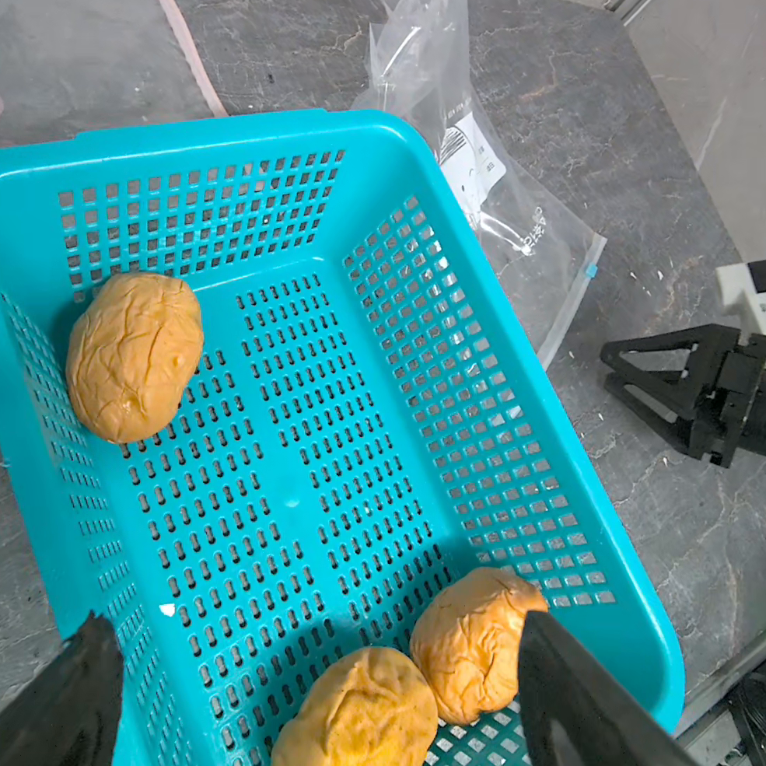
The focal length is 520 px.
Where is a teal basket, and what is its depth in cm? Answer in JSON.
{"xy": [366, 458], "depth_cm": 35.4}
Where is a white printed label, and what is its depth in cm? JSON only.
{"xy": [470, 163], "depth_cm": 42.0}
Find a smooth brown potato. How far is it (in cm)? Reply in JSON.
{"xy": [351, 750], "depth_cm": 23.8}
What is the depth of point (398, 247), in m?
0.347
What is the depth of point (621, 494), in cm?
44.4
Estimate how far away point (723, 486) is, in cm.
50.3
